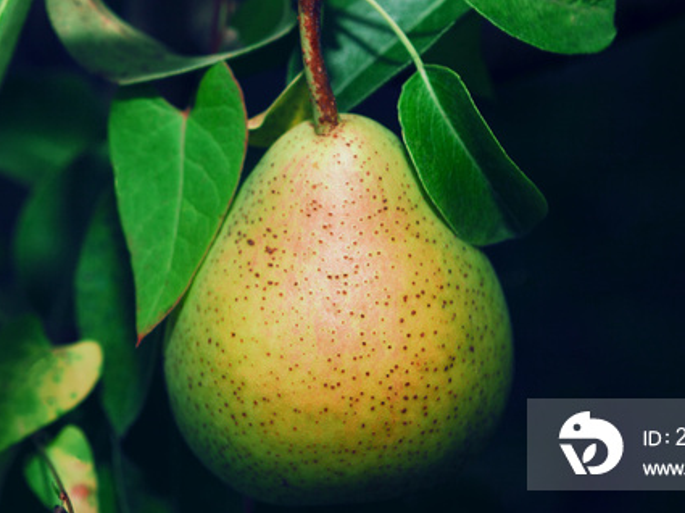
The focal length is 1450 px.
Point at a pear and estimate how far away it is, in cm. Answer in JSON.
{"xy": [337, 328], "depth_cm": 30.0}
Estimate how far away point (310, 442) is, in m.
0.30
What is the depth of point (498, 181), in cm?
31.0
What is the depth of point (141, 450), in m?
0.37
